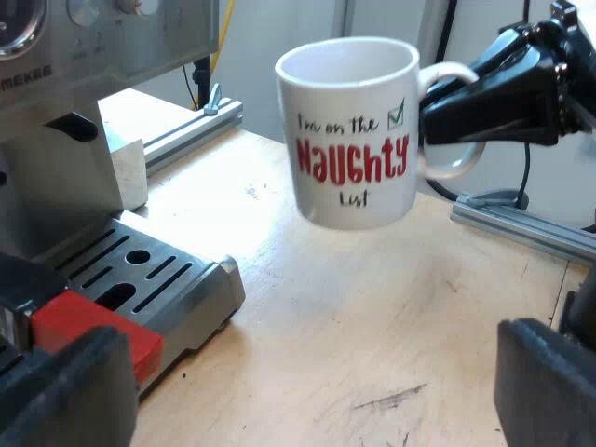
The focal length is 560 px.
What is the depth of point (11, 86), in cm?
24.1
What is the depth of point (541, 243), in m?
0.619
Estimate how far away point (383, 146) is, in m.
0.311
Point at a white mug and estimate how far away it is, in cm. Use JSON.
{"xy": [350, 92], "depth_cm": 28.9}
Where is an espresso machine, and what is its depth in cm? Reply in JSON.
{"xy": [71, 53], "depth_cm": 26.3}
